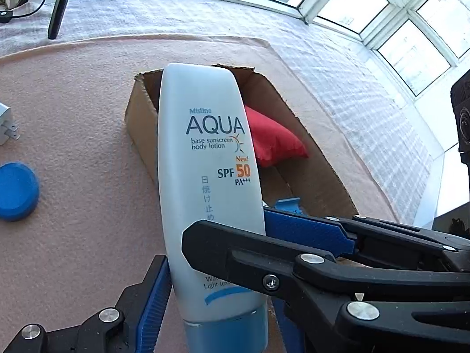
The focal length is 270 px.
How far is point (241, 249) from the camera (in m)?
0.081
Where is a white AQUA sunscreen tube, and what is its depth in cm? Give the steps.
Pixel: (204, 145)
Opposite edges: (162, 220), (262, 209)
Size in the image = sqrt((262 - 162)**2 + (220 - 209)**2) = 101 px
Real size ~ 3.8 cm
Depth = focal length * real size / size in the image = 270 * 3.8 / 101 = 10.2 cm
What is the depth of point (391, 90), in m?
0.985
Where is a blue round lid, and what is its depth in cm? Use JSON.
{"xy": [12, 187], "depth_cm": 17.6}
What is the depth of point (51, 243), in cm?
18.6
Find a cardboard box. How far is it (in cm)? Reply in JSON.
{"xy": [311, 179], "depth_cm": 30.9}
